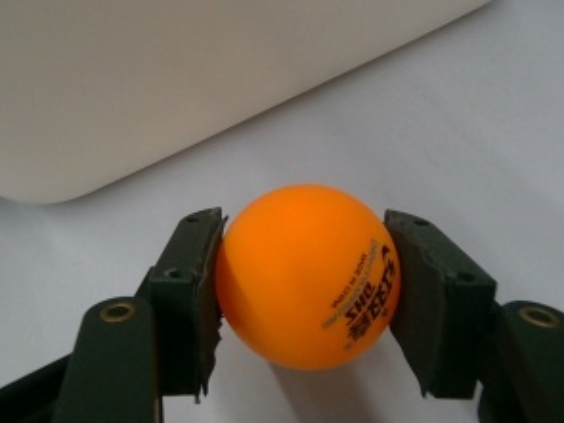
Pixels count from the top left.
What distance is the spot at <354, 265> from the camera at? 6.6 centimetres, roughly.
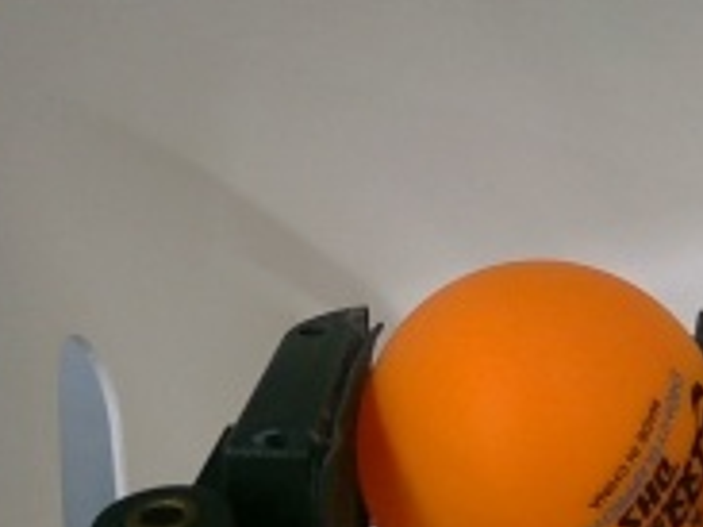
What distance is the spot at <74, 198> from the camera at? 15.8 centimetres, roughly.
